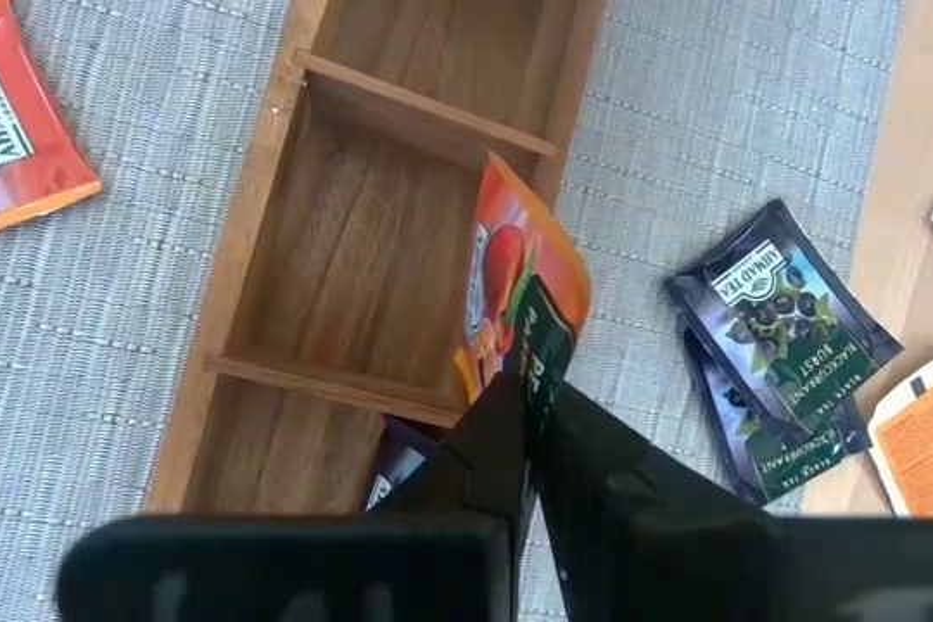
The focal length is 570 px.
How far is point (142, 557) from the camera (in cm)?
3.5
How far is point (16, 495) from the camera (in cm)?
16.1
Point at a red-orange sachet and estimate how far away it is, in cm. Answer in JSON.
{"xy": [0, 171], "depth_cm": 15.6}
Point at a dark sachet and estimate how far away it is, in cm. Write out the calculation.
Location: (795, 342)
Edges: (717, 246), (844, 399)
Size in pixels = sqrt((844 - 717)^2 + (399 - 246)^2) = 199 px
Actual size ≈ 7.7 cm
Depth = focal length * actual size / size in pixels = 570 * 7.7 / 199 = 22.1 cm
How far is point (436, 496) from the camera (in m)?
0.06
